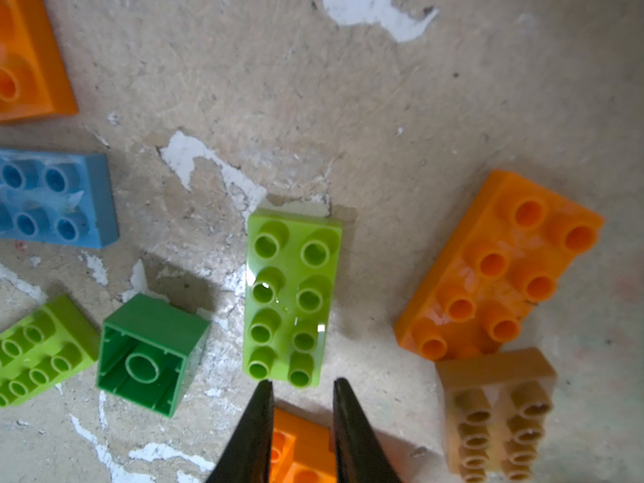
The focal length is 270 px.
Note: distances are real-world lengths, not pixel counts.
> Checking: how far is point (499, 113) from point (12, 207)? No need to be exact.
~17 centimetres
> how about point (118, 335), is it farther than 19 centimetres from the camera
No
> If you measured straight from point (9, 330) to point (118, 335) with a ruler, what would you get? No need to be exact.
~6 centimetres
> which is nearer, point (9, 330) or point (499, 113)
Point (499, 113)
